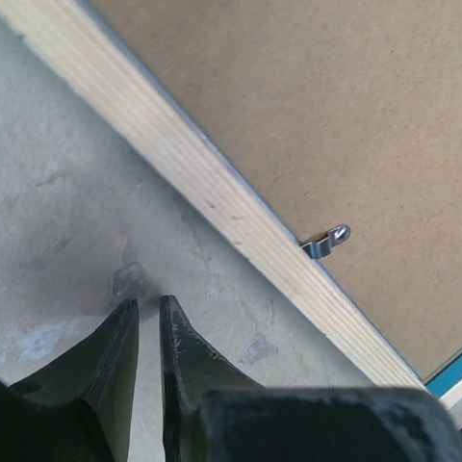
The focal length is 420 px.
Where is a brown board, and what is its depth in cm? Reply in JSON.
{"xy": [385, 108], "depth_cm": 12.6}
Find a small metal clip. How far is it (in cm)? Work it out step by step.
Position in the image: (320, 245)
Edge pixels: (306, 252), (349, 233)
Size in the image = √((349 − 306)² + (252 − 233)²) = 47 px
Physical size ≈ 1.7 cm
Depth = focal length × physical size ÷ size in the image = 420 × 1.7 ÷ 47 = 15.2 cm
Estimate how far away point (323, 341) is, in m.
0.186
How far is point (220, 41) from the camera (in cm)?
10.7
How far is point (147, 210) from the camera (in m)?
0.135
